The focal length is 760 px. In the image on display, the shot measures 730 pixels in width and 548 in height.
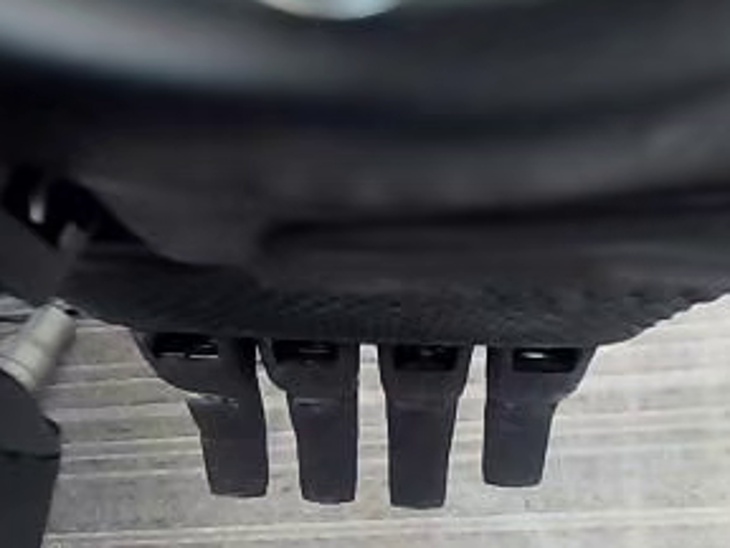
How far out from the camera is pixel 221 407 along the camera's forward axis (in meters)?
0.135

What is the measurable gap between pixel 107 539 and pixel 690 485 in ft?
1.415

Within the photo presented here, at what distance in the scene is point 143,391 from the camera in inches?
24.06

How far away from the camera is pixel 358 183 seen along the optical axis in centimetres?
6.4

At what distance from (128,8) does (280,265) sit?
2.8cm

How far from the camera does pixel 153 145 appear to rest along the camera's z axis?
0.060 metres

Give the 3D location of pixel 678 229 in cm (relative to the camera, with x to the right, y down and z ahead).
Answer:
(2.8, -0.4, 7.0)

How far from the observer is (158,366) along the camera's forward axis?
0.383 feet

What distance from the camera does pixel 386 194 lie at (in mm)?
65

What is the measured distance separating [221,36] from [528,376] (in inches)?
3.24

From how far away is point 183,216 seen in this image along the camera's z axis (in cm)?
6.9

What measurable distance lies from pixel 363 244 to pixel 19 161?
2.9 centimetres

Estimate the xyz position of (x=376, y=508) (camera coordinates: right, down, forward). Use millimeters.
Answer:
(8, 171, 540)

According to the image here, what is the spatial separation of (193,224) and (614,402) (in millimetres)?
523

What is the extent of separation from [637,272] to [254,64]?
4.0cm

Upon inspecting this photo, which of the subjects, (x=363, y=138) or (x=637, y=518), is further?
(x=637, y=518)

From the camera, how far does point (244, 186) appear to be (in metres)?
0.064

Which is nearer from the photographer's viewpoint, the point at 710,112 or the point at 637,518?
the point at 710,112

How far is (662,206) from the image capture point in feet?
0.225

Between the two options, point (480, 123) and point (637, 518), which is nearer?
point (480, 123)

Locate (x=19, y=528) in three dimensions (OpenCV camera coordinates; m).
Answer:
(-0.042, 0.031, 0.091)
